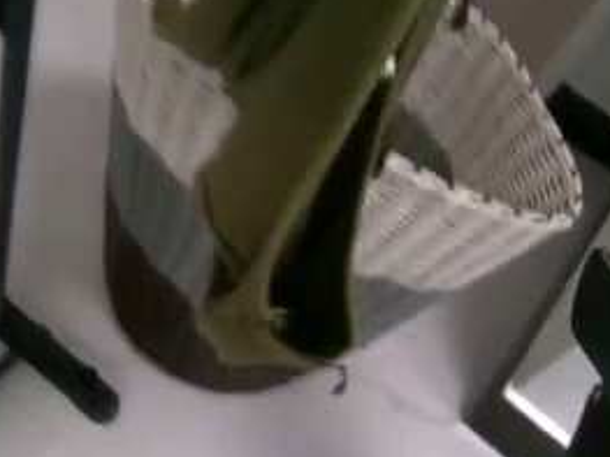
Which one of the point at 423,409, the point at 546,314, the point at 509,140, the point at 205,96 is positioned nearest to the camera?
the point at 205,96

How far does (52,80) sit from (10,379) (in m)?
0.528

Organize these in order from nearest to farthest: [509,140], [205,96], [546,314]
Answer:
[205,96] → [509,140] → [546,314]

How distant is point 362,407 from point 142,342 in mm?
313

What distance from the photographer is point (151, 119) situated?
0.703 m

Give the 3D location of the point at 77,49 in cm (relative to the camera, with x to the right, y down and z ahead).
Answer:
(-37.7, -29.5, 124.3)

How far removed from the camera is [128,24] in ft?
2.298

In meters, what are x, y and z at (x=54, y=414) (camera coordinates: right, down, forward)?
(-0.294, 0.218, 0.849)

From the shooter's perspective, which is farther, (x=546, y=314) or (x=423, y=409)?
(x=546, y=314)

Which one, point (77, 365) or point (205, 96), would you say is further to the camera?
point (77, 365)

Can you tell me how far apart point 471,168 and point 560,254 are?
0.580 m

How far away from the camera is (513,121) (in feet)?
2.646

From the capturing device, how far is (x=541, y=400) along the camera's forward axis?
1.114 metres

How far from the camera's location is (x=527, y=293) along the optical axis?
1282 mm

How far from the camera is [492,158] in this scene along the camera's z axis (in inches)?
32.81

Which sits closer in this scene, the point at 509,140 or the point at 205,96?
the point at 205,96

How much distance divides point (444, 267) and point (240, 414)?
351 mm

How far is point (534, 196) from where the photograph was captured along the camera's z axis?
77.6 centimetres

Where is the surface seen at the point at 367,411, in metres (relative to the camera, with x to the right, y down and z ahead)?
(0.083, 0.248, 1.015)

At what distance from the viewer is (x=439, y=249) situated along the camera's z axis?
27.99 inches

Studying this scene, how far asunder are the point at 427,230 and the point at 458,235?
29 mm

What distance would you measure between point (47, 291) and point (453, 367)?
0.588 metres

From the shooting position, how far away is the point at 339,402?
1.006m
